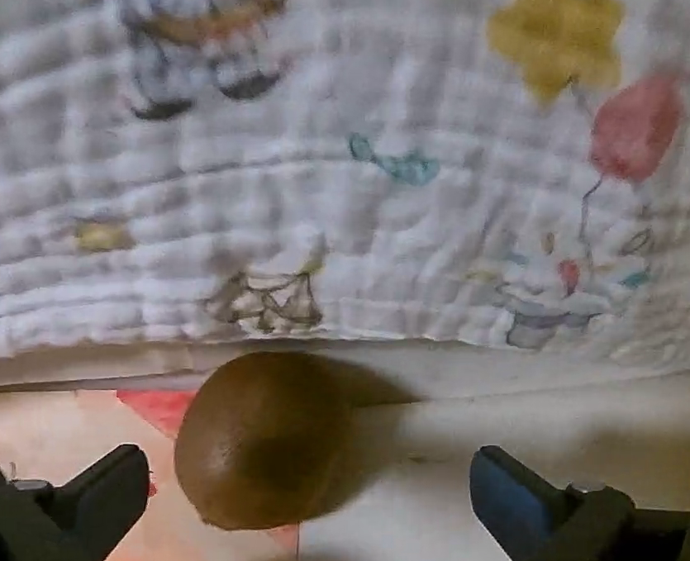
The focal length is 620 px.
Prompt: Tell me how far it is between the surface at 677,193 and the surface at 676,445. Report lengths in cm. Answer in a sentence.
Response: My estimate is 11.6 centimeters.

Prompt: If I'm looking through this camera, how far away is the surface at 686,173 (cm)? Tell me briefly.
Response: Roughly 13.2 centimeters from the viewpoint.

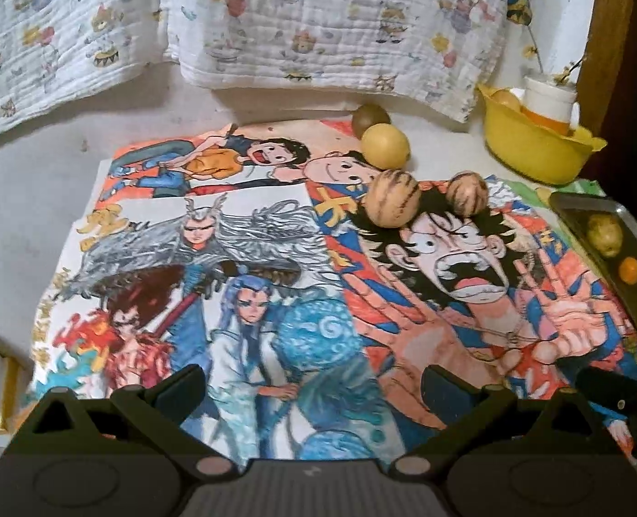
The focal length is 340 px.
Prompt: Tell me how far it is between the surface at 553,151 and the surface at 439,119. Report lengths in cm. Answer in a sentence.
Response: My estimate is 19.8 centimeters.

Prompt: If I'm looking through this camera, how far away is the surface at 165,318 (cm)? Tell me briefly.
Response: Roughly 21.8 centimeters from the viewpoint.

